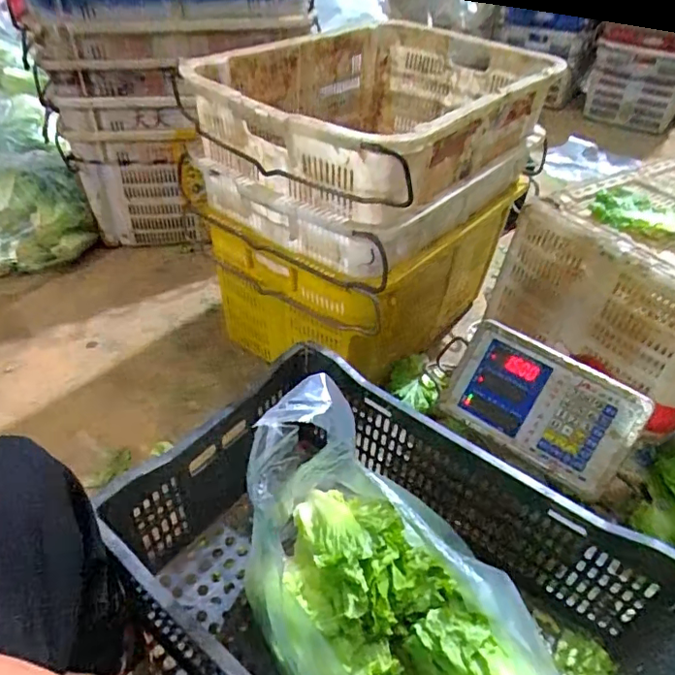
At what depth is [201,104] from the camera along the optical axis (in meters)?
0.901

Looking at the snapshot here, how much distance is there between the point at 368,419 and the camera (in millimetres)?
837

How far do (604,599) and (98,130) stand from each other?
4.600 ft

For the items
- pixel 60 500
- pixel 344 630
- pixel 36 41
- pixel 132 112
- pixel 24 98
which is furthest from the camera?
pixel 24 98

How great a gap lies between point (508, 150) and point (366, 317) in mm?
468

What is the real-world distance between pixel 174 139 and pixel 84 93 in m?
0.215

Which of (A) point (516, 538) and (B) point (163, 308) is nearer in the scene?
(A) point (516, 538)

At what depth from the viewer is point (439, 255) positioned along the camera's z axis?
106.6 centimetres

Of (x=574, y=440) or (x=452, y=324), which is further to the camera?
(x=452, y=324)

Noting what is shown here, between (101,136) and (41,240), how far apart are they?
1.009 ft

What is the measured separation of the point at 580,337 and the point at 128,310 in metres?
1.027

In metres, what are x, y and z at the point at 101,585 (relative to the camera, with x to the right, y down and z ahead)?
(-0.237, 0.249, 0.548)

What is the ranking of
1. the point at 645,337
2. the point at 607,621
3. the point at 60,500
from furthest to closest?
1. the point at 645,337
2. the point at 607,621
3. the point at 60,500

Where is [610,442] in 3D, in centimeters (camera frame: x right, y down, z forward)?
(34.5, 13.3, 69.0)

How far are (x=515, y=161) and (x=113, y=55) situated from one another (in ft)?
2.869

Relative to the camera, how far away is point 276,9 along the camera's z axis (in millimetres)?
1188

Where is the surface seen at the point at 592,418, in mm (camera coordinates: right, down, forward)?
(326, 104, 699)

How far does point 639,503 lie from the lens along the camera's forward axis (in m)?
0.961

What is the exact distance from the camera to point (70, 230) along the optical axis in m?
1.426

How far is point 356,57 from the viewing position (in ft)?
4.228

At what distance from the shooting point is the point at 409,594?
0.675m

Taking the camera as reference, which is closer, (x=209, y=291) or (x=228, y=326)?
(x=228, y=326)

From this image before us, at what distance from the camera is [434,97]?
1.331m
